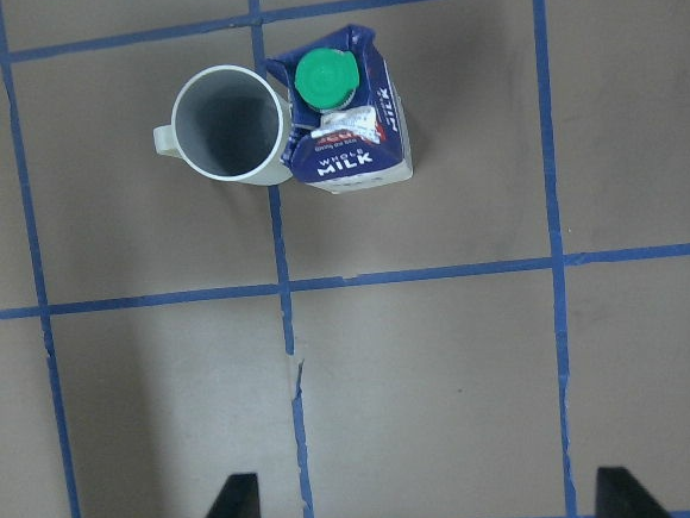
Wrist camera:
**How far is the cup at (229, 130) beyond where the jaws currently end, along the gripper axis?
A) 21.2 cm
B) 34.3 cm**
B

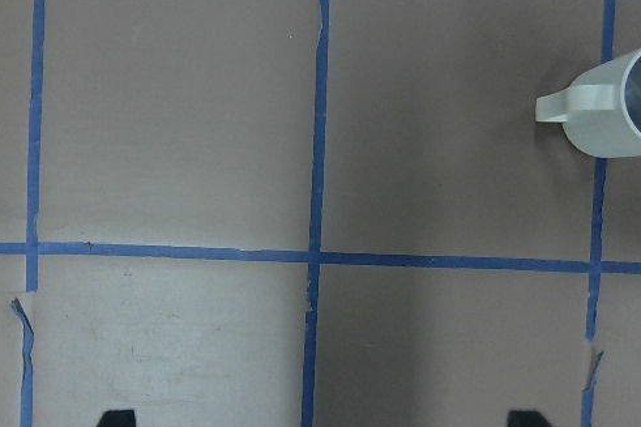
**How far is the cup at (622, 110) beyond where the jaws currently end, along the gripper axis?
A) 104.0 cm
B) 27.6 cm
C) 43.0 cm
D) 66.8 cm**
B

